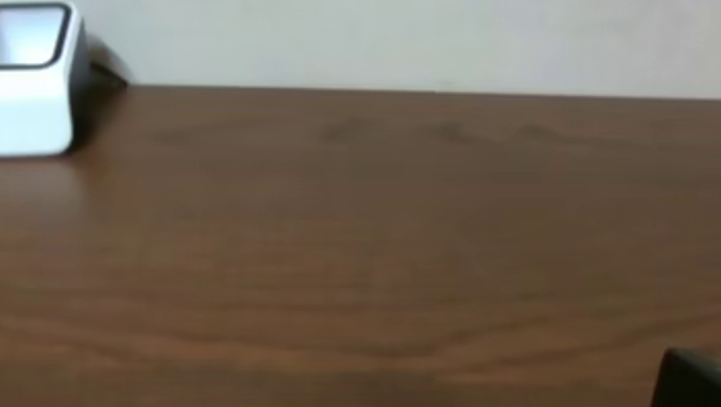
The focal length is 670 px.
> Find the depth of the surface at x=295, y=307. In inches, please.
Approx. 14.1 inches.
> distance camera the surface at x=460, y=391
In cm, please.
Approx. 31.8 centimetres.
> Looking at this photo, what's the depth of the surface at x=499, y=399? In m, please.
Approx. 0.315 metres.
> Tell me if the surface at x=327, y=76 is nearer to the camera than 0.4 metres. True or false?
False.
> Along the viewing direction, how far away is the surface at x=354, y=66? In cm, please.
Approx. 59.6 centimetres.
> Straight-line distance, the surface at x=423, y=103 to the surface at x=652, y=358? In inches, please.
Approx. 12.1 inches.
